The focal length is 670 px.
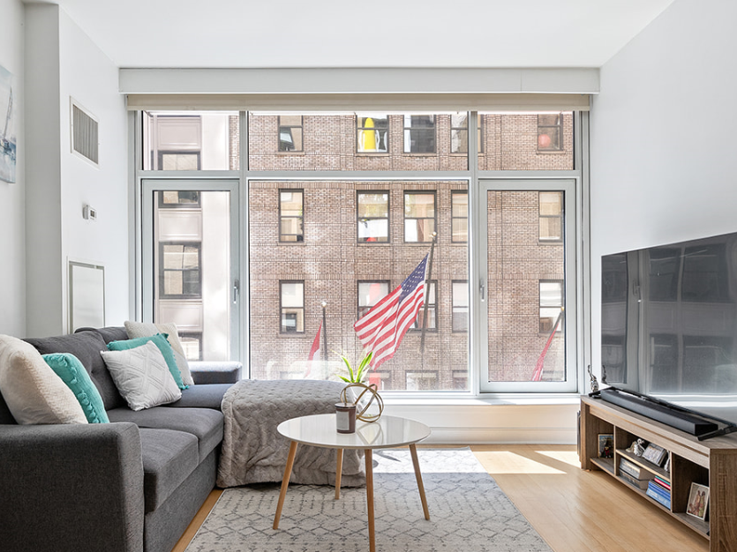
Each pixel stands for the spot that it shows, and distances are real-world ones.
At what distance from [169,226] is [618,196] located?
332 centimetres

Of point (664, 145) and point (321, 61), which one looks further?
point (321, 61)

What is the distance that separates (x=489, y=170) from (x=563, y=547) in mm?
3155

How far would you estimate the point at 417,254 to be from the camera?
5.32 meters

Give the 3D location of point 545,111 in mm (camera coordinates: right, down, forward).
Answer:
(1353, -1268, 5347)

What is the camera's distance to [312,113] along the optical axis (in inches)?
206

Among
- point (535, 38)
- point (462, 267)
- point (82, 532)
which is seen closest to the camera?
point (82, 532)

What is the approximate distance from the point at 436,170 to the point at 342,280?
112 cm

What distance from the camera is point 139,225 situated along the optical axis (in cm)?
517

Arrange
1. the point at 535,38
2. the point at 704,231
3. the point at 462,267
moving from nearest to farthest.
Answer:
1. the point at 704,231
2. the point at 535,38
3. the point at 462,267

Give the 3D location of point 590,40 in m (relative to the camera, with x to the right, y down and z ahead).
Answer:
(1.45, -1.55, 4.59)

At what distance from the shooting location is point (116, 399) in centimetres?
356

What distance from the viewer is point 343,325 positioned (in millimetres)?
5258

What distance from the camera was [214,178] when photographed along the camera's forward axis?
522 centimetres

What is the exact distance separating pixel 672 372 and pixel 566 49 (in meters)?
2.45

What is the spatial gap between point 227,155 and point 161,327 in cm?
151

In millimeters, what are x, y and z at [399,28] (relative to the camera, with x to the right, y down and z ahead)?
(185, -1542, 4277)

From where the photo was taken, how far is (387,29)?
4.28 metres

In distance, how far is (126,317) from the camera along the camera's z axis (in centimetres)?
493

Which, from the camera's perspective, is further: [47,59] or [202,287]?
[202,287]

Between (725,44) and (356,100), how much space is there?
8.11 feet

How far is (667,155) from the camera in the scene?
4.06 m

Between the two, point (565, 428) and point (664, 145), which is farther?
point (565, 428)
